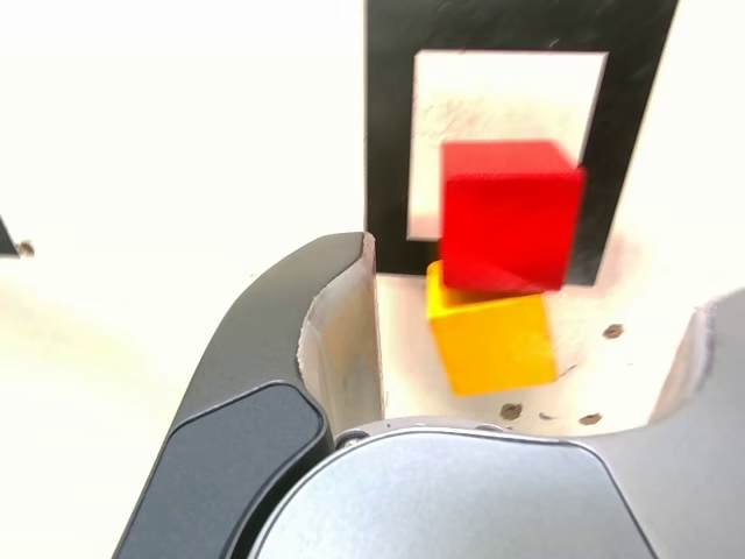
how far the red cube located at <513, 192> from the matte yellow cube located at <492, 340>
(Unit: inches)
2 inches
